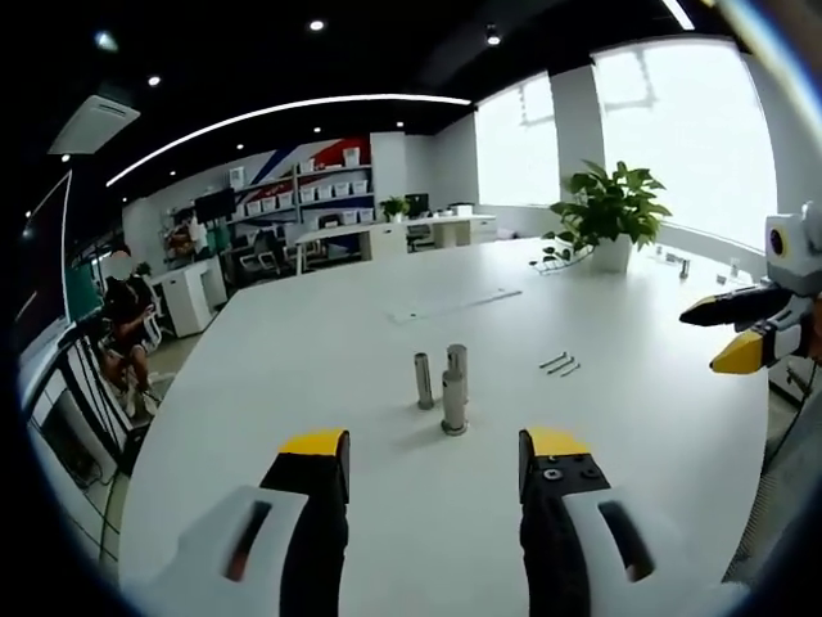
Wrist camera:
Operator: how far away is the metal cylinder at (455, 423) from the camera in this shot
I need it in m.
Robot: approx. 0.238 m
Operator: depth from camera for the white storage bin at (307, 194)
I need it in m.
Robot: approx. 4.538 m
